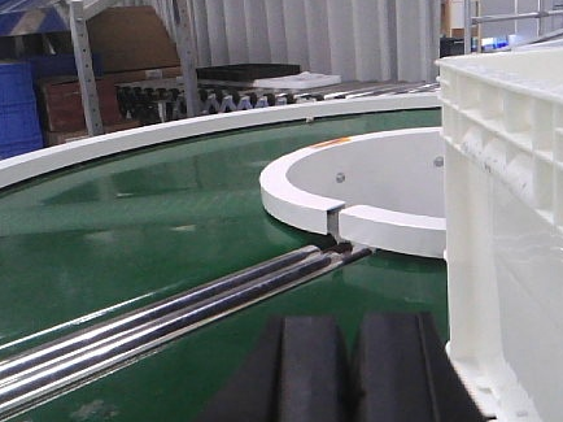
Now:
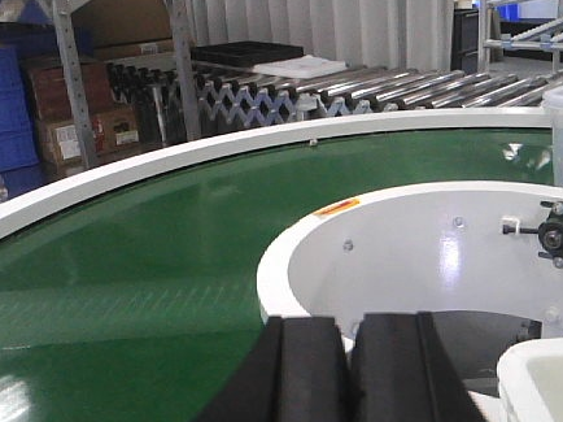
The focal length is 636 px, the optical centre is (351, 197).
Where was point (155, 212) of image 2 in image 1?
[165, 161]
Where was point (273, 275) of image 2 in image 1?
[273, 176]
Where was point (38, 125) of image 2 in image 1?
[49, 136]
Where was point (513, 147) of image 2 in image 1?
hidden
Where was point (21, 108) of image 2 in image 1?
[33, 120]
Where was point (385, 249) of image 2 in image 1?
[374, 184]
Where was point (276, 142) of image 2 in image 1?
[275, 119]
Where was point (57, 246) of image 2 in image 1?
[79, 180]
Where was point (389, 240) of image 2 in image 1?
[377, 176]
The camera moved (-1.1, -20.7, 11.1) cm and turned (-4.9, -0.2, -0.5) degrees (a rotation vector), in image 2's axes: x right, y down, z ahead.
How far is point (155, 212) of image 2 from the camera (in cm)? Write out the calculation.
In image 1: (165, 161)
Lens distortion: small
Without the rotation = (165, 161) rotated by (4.9, 0.2, 0.5) degrees = (166, 104)
Parallax in y = 104 - 212 = -108 px
Pixels from centre = 104 - 197 = -93 px
Depth = (focal length · move down - pixels from centre · move ahead) / parallax = (636 · (-20.7) - (-93) · 11.1) / (-108) = (-13165.2 - (-1032.3)) / (-108) = -12132.9 / (-108) = 112.3 cm
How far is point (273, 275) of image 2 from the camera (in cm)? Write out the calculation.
In image 1: (273, 176)
Lens distortion: small
Without the rotation = (273, 176) rotated by (4.9, 0.2, 0.5) degrees = (275, 121)
Parallax in y = 121 - 275 = -154 px
Pixels from centre = 121 - 197 = -76 px
Depth = (focal length · move down - pixels from centre · move ahead) / parallax = (636 · (-20.7) - (-76) · 11.1) / (-154) = (-13165.2 - (-843.6)) / (-154) = -12321.6 / (-154) = 80.0 cm
